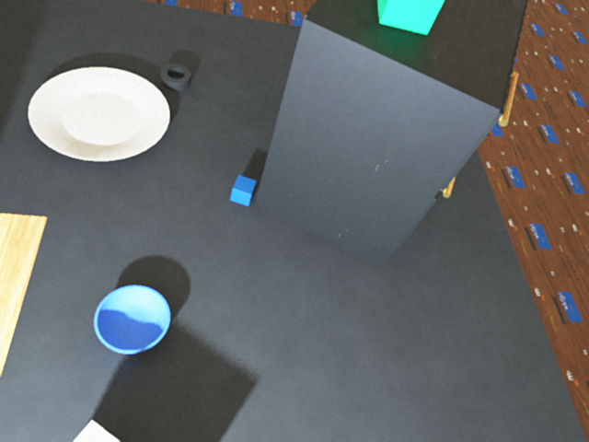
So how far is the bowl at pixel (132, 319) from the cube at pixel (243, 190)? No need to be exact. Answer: 26 centimeters.
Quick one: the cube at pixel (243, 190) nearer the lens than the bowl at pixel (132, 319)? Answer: No.
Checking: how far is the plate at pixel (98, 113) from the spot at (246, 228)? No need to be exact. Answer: 33 centimeters.
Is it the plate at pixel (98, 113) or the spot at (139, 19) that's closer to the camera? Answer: The plate at pixel (98, 113).
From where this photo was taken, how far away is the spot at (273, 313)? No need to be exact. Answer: 69 centimeters.
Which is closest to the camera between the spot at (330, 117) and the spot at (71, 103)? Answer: The spot at (330, 117).
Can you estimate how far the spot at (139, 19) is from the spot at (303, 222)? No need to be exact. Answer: 57 centimeters.
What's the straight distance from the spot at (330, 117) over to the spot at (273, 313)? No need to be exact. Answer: 28 centimeters.
